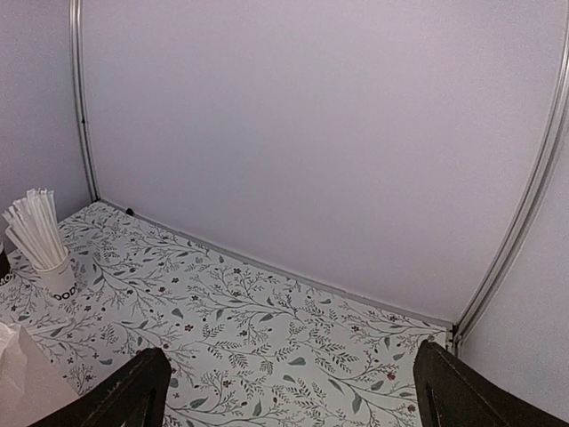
farthest of the spot at <480, 230> and the spot at <531, 80> - The spot at <480, 230>
farthest of the spot at <452, 76> and the spot at <331, 175> - The spot at <331, 175>
farthest of the spot at <396, 404> and the spot at <220, 43> - The spot at <220, 43>
the spot at <318, 411>–the spot at <452, 76> distance - 57.9 cm
viewer distance to the spot at <318, 411> - 41.0 cm
